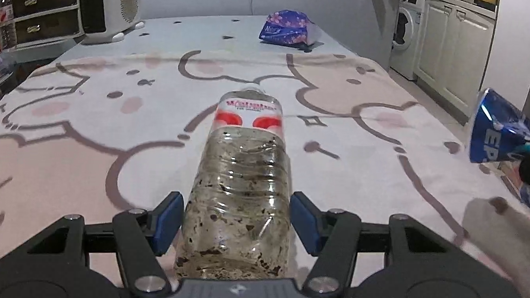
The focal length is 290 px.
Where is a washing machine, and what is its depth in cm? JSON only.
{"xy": [406, 37], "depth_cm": 241.0}
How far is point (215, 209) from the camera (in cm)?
13.0
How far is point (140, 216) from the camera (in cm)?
10.3
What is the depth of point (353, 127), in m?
0.332
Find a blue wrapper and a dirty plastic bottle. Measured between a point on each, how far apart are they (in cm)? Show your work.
Blue wrapper: at (286, 26), depth: about 62.0 cm
Dirty plastic bottle: at (234, 206), depth: about 12.9 cm
Difference in the image plane: about 28.7 cm
Depth difference = 62.0 - 12.9 = 49.1 cm
Distance = sqrt(difference in the image plane^2 + depth difference^2) = sqrt(28.7^2 + 49.1^2) = 56.9 cm
